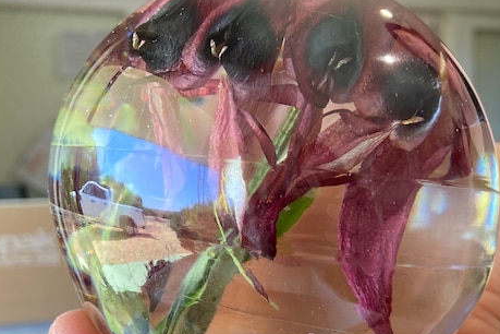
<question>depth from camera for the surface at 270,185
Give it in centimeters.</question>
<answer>I'd say 17 cm.</answer>
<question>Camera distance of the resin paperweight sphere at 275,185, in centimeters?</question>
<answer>Maybe 17 cm.</answer>
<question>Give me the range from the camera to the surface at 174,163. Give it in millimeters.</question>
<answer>The depth is 174 mm.</answer>
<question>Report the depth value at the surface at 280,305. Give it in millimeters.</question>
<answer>The camera is 178 mm from the surface at 280,305.</answer>
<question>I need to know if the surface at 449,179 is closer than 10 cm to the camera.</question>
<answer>No.</answer>
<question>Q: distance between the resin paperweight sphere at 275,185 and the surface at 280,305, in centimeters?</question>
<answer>Approximately 3 cm.</answer>
